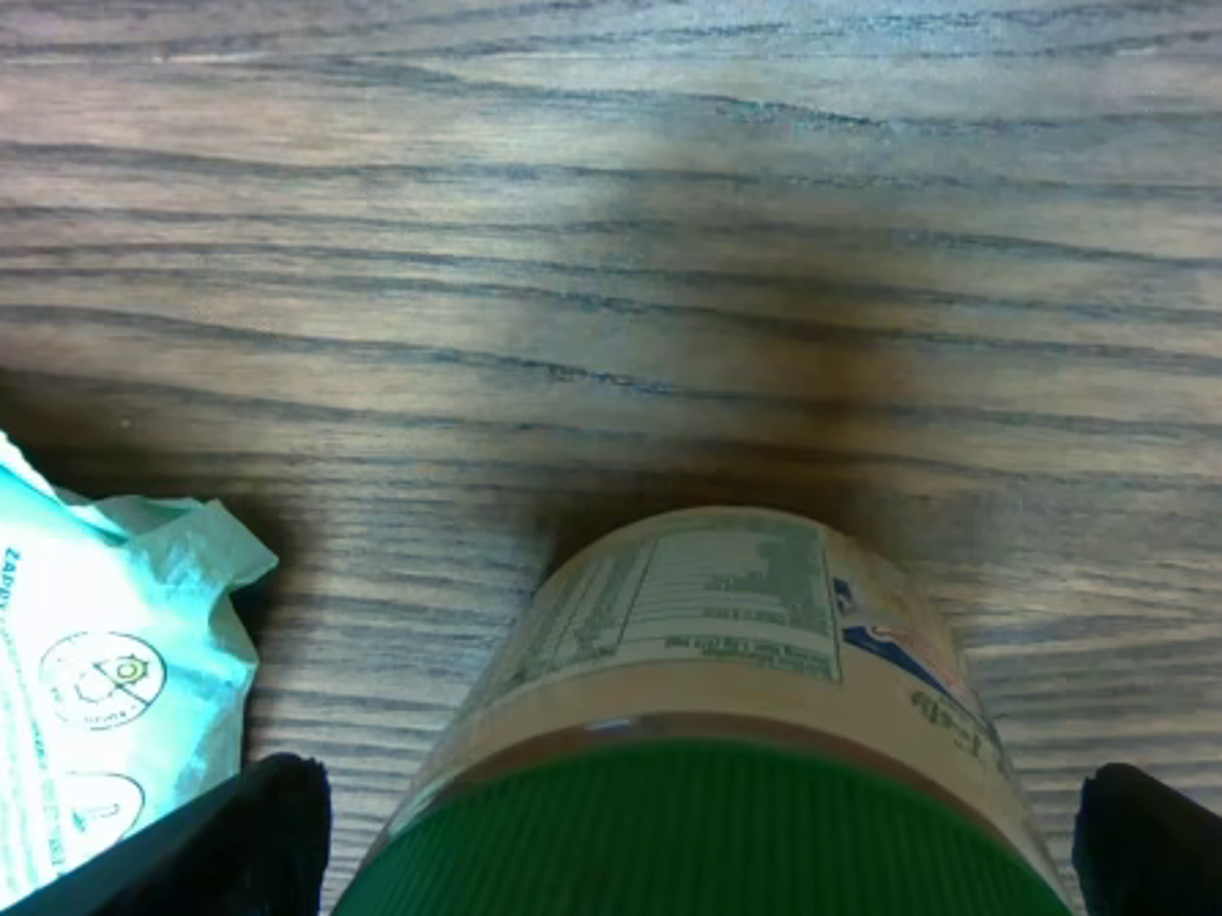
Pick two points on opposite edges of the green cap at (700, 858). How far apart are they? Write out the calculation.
Physical size: about 5.1 cm
Edge pixels: (375, 858), (1015, 858)
Size in pixels = 1015 - 375 = 640 px
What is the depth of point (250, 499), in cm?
12.8
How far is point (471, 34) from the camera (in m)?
0.109
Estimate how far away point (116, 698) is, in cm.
10.4
